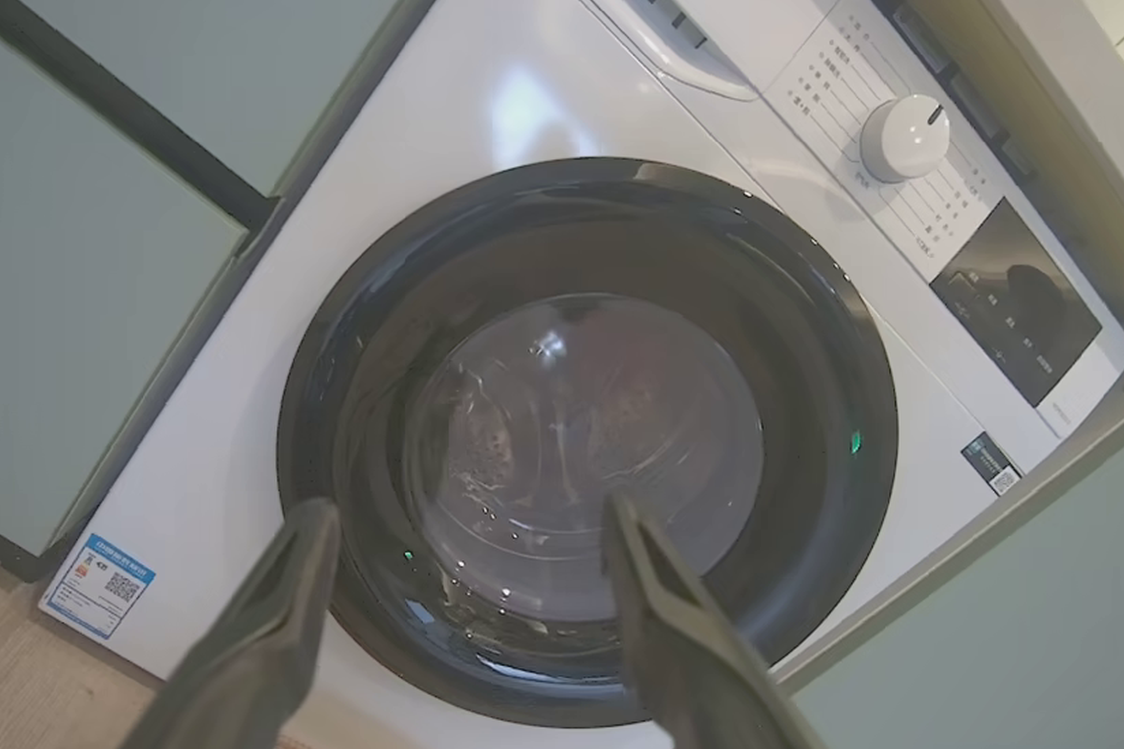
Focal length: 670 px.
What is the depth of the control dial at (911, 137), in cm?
46.6
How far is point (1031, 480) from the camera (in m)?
0.577
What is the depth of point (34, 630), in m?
0.662
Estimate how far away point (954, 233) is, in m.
0.473
